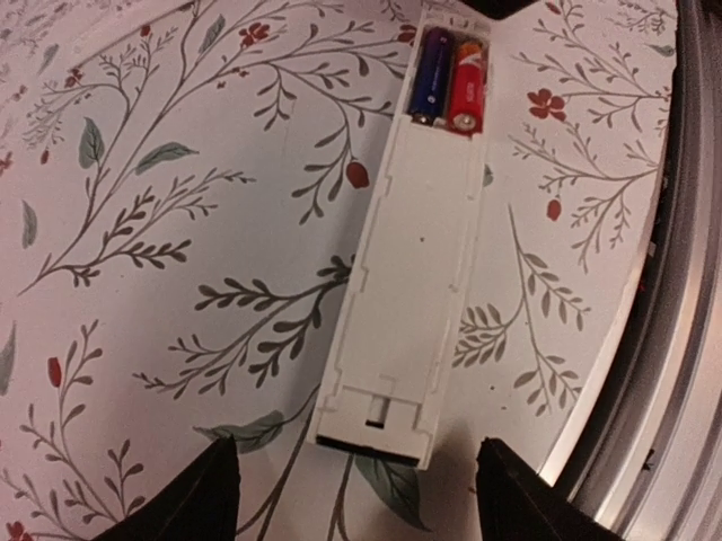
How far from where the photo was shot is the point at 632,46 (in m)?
0.151

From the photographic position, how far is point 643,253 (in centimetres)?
11.9

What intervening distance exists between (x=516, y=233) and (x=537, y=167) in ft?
0.097

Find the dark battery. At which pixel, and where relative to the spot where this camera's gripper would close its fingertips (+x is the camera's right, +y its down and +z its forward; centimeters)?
(432,77), offset (2.4, -11.2, 1.8)

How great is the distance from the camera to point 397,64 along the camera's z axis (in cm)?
14.2

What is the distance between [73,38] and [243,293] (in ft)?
0.668

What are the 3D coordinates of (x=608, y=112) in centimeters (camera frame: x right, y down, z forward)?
(11.1, -6.8, 13.6)

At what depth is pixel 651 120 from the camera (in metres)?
0.136

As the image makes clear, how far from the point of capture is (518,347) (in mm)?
110

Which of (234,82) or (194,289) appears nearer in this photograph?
(194,289)

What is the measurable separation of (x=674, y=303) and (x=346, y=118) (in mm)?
144

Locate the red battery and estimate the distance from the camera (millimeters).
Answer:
[468, 85], 108 millimeters

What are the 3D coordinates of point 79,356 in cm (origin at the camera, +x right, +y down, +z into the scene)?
(-9.9, 3.3, 11.0)

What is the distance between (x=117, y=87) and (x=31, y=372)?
131mm

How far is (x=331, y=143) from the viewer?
130mm

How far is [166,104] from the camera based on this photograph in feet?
0.456

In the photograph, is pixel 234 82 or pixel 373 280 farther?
pixel 234 82

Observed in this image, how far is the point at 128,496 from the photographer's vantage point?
9.6cm

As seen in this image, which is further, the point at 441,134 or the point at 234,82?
the point at 234,82
